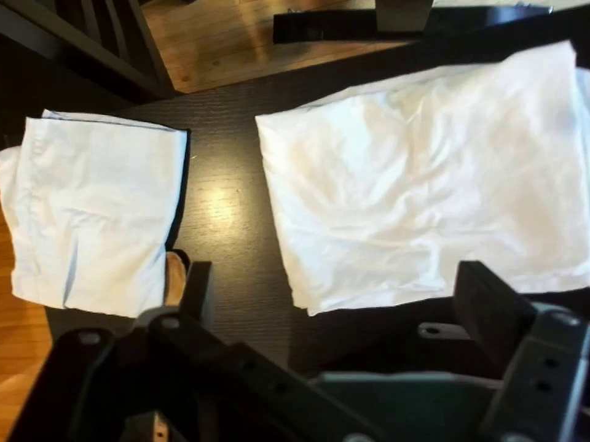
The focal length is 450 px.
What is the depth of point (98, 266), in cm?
63.5
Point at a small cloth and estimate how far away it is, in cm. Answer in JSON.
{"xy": [94, 215], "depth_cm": 61.5}
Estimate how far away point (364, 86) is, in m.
0.506
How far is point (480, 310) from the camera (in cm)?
14.2
